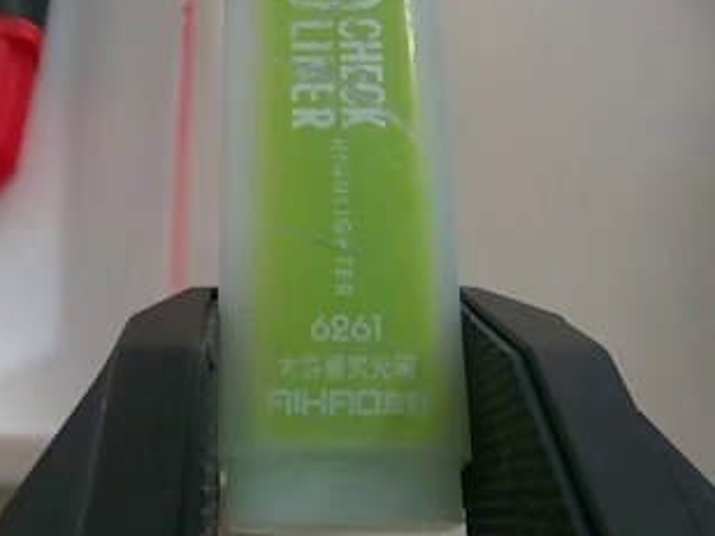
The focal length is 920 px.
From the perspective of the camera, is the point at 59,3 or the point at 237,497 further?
the point at 59,3

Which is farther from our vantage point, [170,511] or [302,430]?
[302,430]

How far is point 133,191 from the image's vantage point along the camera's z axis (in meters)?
0.168

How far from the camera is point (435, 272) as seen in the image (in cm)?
9.1

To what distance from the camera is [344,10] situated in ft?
0.329

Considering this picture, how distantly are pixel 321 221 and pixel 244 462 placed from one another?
0.025 meters

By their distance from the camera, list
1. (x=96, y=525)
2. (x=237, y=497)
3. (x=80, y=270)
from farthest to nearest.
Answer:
(x=80, y=270)
(x=237, y=497)
(x=96, y=525)

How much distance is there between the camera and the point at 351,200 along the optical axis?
0.092 meters

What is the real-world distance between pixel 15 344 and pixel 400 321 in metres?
0.086

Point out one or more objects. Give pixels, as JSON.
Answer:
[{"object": "see-through green marker", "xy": [328, 135]}]

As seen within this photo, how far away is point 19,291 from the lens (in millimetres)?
154

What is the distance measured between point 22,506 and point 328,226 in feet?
0.136

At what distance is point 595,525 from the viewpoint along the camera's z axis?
0.207 ft

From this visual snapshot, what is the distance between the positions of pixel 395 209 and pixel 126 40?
11.6 cm

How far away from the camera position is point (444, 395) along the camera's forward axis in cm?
8.8

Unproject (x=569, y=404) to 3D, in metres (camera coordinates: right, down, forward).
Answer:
(0.016, 0.010, 0.072)

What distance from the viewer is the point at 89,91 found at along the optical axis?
179mm

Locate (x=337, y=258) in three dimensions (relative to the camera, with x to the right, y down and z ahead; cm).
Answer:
(-0.2, -0.1, 9.1)
